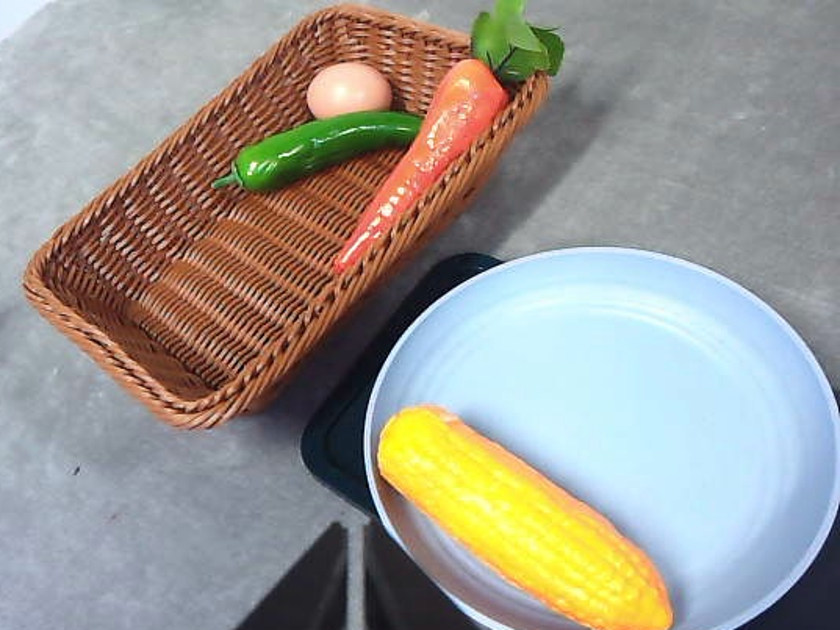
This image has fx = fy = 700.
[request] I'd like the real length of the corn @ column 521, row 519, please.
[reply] 5 inches
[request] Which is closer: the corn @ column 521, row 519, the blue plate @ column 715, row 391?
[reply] the corn
